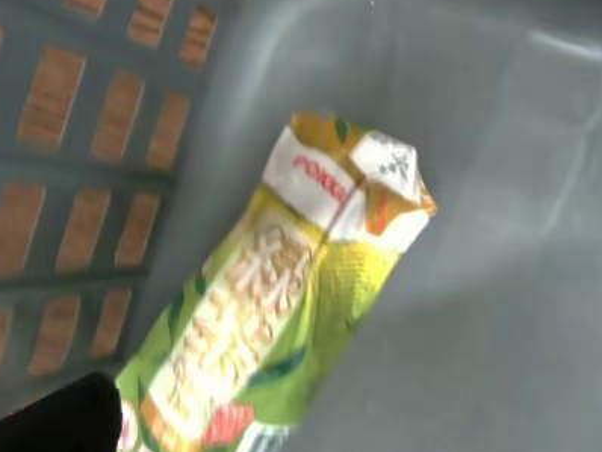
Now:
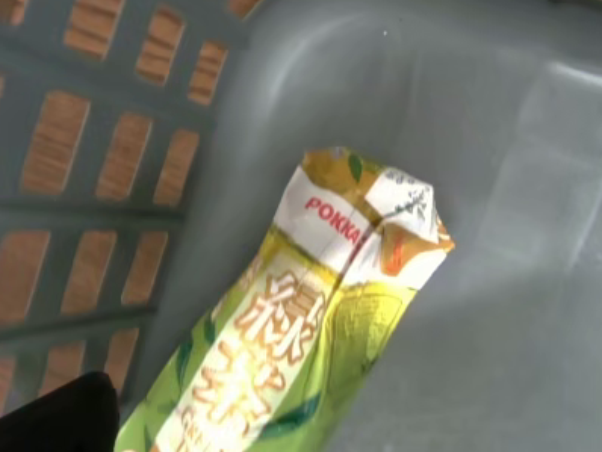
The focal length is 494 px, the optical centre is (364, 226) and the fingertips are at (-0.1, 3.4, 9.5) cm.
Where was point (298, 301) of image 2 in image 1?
[286, 254]
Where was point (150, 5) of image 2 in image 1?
out of view
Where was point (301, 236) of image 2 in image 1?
[288, 193]
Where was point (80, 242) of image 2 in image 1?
[76, 200]
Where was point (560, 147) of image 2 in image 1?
[539, 115]
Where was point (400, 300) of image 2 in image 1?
[384, 260]
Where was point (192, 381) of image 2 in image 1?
[184, 332]
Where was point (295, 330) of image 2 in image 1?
[283, 282]
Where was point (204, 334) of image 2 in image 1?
[195, 287]
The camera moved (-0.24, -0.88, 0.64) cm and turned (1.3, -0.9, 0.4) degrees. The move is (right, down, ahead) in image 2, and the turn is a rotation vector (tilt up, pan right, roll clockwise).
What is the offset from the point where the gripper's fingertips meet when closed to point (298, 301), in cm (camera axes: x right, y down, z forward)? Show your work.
In image 1: (286, 254)
Lens distortion: small
Corrected for the turn = (286, 254) rotated by (-1.3, 0.9, -0.4) degrees = (294, 266)
Parallax in y = 266 - 301 = -35 px
Pixels from centre = 266 - 226 = 40 px
Depth = (focal length * move down - pixels from centre * move ahead) / parallax = (494 * (-0.88) - 40 * 0.64) / (-35) = (-434.72 - 25.6) / (-35) = -460.32 / (-35) = 13.2 cm
Right of the camera = (x - centre x) * depth / focal length = (298 - 364) * 13.2 / 494 = -1.8 cm
Down from the camera = (y - centre y) * depth / focal length = (301 - 226) * 13.2 / 494 = 2.0 cm
From the fingertips = (right, down, depth) - fingertips = (-1.8, 2.0, 13.2) - (-0.1, 3.4, 9.5) = (-1.7, -1.4, 3.7) cm
Would closing now pinch that exact spot? no
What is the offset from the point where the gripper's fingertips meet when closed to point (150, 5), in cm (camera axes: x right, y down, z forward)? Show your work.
In image 1: out of view, so can't triangulate
Estimated depth ~ 13.2 cm
Right of the camera = (x - centre x) * depth / focal length = (150 - 364) * 13.2 / 494 = -5.7 cm
Down from the camera = (y - centre y) * depth / focal length = (5 - 226) * 13.2 / 494 = -5.9 cm
From the fingertips = (right, down, depth) - fingertips = (-5.7, -5.9, 13.2) - (-0.1, 3.4, 9.5) = (-5.6, -9.3, 3.7) cm
Would closing now pinch that exact spot? no
